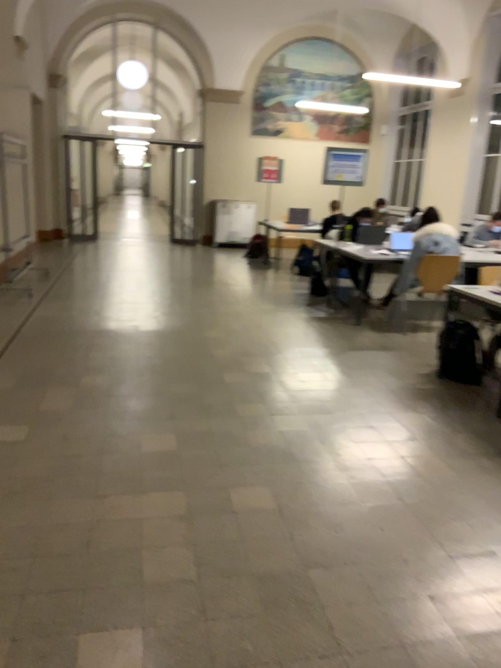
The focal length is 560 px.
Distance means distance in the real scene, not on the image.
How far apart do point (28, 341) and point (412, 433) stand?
9.99 feet

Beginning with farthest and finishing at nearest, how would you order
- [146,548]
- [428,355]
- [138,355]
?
[428,355], [138,355], [146,548]

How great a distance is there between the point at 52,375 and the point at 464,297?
3.09 m

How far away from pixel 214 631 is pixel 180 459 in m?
1.12

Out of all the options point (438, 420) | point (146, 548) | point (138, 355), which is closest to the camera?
point (146, 548)

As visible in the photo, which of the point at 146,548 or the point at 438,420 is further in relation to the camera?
the point at 438,420

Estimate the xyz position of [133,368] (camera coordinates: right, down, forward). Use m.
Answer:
(-0.85, 0.30, 4.06)

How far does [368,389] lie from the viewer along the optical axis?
13.1 ft

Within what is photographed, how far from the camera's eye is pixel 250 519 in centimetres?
237

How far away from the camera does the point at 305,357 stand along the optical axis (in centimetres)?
459

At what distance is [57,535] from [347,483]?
52.6 inches

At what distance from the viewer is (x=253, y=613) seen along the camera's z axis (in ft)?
6.08

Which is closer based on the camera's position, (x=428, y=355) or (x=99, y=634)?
(x=99, y=634)

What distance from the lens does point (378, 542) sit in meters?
2.27

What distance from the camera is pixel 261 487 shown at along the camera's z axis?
8.58 feet

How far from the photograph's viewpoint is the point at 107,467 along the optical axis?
2.71 m

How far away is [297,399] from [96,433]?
1.34 meters

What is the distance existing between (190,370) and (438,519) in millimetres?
2132

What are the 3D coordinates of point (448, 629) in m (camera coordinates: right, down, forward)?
(0.66, 1.00, 1.85)

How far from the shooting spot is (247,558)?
2123 mm

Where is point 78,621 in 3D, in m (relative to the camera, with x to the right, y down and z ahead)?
(-0.54, 0.93, 1.77)

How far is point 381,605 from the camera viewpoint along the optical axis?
75.9 inches

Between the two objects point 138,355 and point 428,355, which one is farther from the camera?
point 428,355
